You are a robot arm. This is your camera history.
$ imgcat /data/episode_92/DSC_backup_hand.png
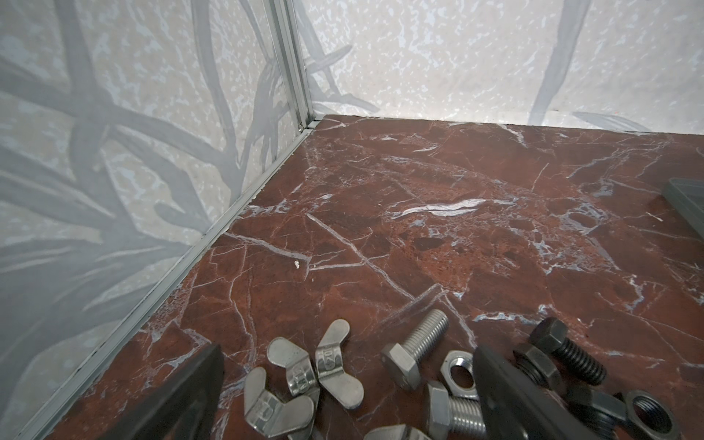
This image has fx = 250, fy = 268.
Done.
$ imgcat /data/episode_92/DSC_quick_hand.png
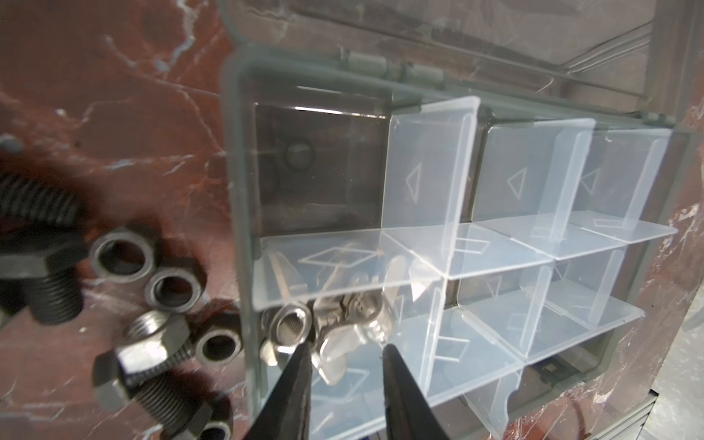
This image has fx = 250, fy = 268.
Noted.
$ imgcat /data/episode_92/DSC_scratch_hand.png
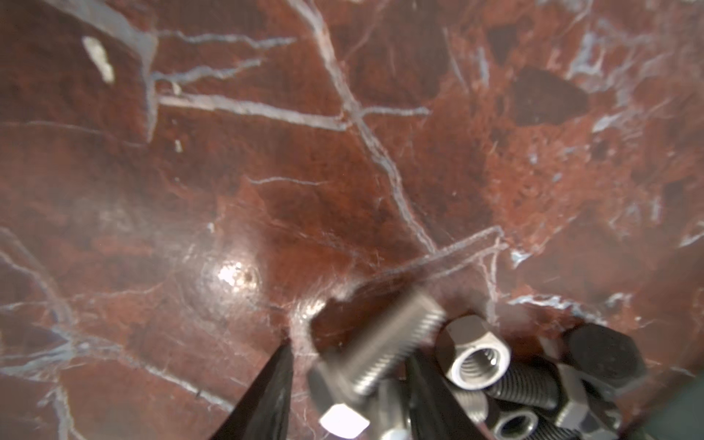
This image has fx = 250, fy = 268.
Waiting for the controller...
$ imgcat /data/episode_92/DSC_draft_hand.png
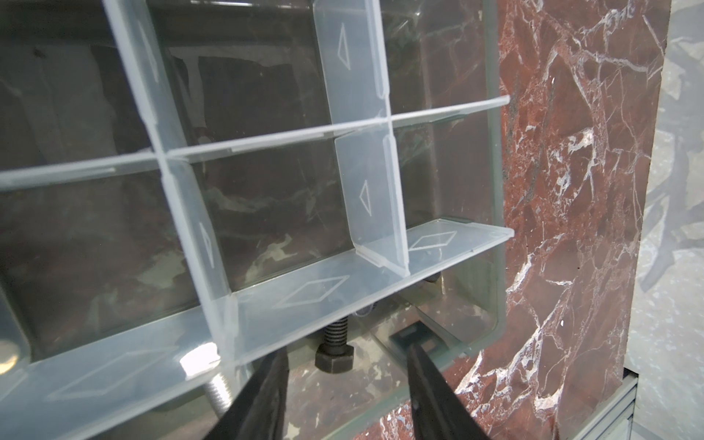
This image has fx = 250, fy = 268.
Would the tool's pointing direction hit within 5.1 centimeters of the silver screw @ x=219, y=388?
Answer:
No
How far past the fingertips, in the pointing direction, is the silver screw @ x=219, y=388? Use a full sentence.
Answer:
The along-axis distance from the fingertips to the silver screw @ x=219, y=388 works out to 1.0 centimeters.
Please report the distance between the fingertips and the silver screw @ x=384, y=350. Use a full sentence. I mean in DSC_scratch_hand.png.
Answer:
Measured at the fingertips, my distance to the silver screw @ x=384, y=350 is 1.8 centimeters.
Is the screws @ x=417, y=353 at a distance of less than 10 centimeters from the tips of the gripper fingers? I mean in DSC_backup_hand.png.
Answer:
Yes
